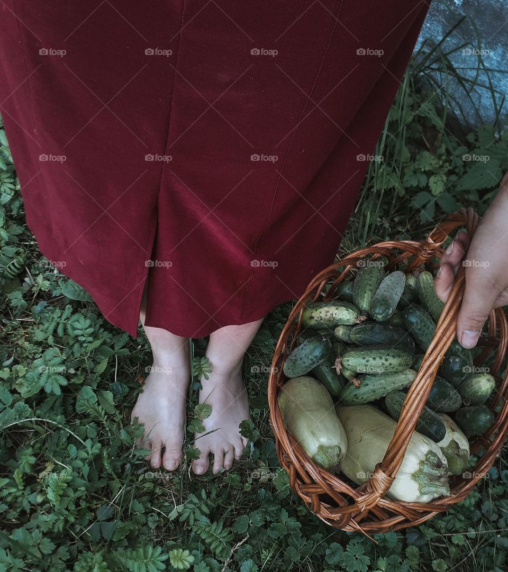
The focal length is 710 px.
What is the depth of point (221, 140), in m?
0.71
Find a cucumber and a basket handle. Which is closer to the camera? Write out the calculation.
Cucumber: at (375, 387), depth ≈ 93.3 cm
Basket handle: at (427, 363), depth ≈ 76.4 cm
Comparison: 76.4 < 93.3
Answer: basket handle
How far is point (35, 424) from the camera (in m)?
0.98
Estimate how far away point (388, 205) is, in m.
1.30
